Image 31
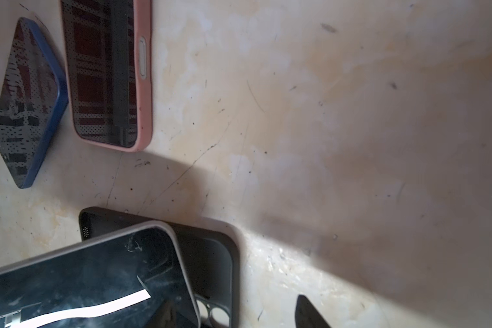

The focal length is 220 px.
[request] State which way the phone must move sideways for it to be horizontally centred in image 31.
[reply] right
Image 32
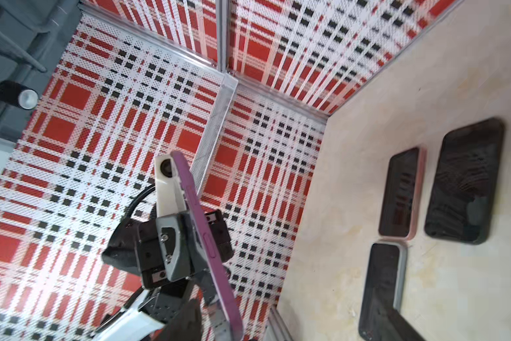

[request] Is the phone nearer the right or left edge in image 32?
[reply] right
